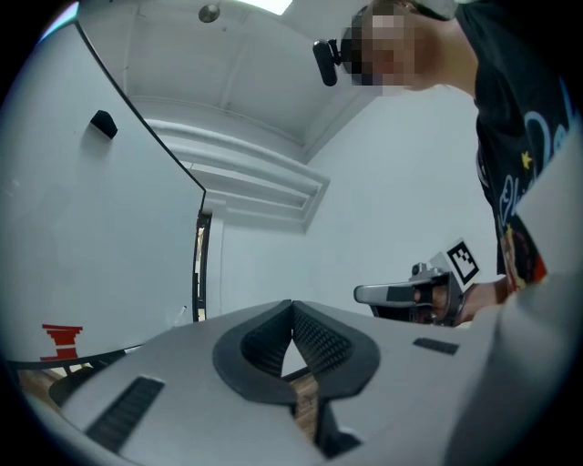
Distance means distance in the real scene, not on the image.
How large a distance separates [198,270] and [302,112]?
254.8cm

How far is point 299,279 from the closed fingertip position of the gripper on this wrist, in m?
1.393

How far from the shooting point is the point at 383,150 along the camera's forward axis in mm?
905

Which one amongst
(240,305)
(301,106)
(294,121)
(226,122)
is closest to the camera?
(240,305)

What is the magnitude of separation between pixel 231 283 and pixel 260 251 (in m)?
0.395

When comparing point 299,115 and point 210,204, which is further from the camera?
point 299,115

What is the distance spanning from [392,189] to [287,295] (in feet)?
4.247

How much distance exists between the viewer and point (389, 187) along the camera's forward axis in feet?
2.822

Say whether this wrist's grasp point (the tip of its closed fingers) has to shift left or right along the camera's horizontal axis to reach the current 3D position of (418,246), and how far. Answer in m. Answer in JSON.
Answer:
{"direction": "right", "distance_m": 0.769}

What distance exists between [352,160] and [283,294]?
146.6 centimetres

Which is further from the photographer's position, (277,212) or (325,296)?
(277,212)

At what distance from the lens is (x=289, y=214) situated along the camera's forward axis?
165.3cm

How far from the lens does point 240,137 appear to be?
59.10 inches

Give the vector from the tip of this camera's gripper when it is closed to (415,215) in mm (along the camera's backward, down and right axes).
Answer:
(-583, -161, 783)

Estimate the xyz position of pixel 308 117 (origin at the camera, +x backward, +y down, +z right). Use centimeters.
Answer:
(-182.7, -184.0, 27.8)

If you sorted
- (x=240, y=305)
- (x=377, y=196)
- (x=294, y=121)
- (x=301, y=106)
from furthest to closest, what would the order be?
(x=294, y=121)
(x=301, y=106)
(x=240, y=305)
(x=377, y=196)

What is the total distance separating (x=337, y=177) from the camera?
4.341 ft

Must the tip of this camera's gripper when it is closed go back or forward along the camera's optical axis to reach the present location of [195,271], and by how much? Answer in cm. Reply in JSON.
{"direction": "forward", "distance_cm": 60.5}

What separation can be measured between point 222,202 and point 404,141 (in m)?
1.620

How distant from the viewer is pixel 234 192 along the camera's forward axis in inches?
53.63

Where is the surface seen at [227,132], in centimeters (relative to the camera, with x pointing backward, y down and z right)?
(-141.8, -125.9, -80.1)

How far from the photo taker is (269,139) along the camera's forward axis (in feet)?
5.771

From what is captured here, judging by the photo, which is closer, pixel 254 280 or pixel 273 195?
pixel 254 280

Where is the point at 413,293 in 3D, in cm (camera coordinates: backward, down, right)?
(-13.0, 7.7, 15.3)

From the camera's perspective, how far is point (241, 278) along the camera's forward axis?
112.8cm

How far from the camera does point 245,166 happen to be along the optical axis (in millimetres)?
1101

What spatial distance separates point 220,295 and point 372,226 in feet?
4.298
